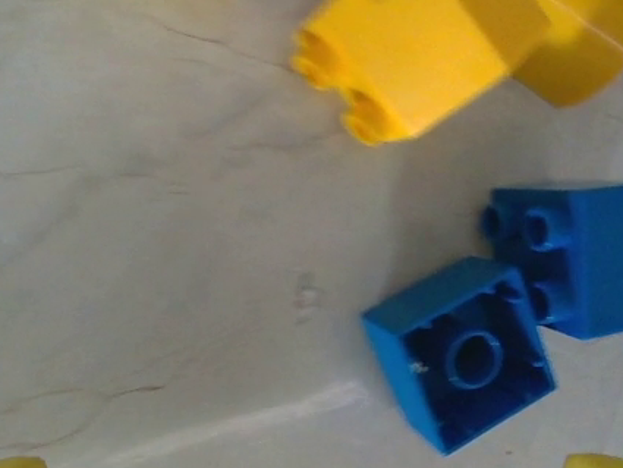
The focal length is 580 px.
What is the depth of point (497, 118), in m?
0.14
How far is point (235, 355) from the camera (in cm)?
13.1
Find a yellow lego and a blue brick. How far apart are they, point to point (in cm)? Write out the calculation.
Yellow lego: pixel (436, 21), depth ~ 10.4 cm
Blue brick: pixel (456, 341), depth ~ 12.2 cm
Difference across the image ~ 6.1 cm
Depth difference = 12.2 - 10.4 = 1.8 cm
Straight-line distance = sqrt(difference across the image**2 + depth difference**2) = sqrt(6.1**2 + 1.8**2) = 6.4 cm
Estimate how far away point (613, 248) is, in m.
0.12
